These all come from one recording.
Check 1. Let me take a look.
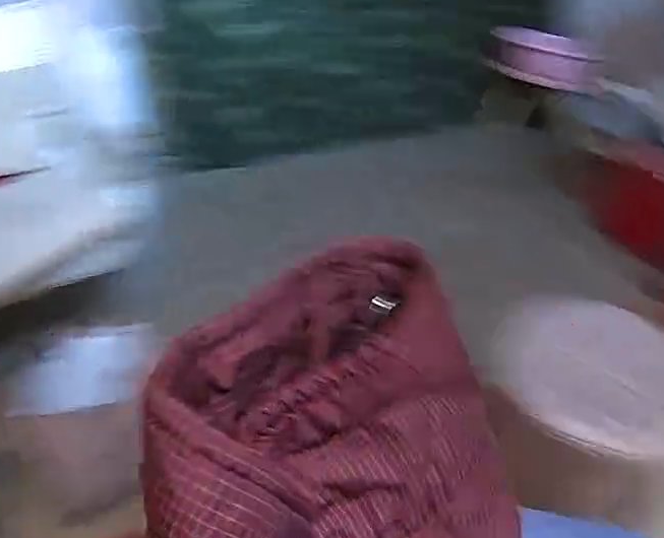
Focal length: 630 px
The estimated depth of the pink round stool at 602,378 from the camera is 2.6 ft.
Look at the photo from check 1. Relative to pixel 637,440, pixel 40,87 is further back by 2.3 ft.
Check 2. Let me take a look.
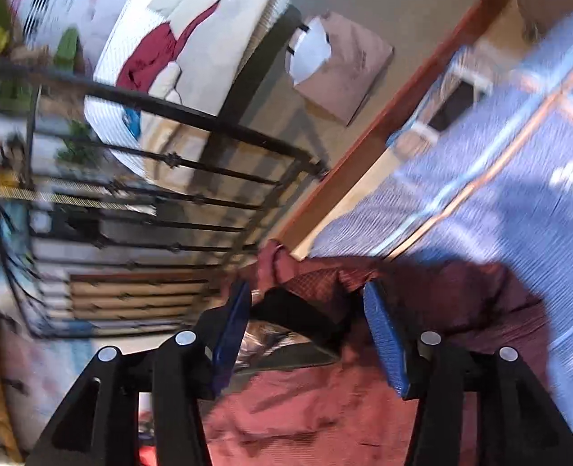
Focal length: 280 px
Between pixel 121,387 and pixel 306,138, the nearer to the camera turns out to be pixel 121,387.
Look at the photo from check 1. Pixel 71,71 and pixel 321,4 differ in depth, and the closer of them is pixel 71,71.
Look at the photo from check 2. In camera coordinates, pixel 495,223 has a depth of 0.5 ft.
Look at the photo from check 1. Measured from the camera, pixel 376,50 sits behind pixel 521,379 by 4.4 ft.
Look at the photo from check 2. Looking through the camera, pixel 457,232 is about 0.6 ft away.
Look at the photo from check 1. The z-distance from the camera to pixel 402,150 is 7.3 ft.
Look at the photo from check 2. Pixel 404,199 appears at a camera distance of 0.7 ft.
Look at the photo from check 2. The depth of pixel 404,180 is 0.7 ft.
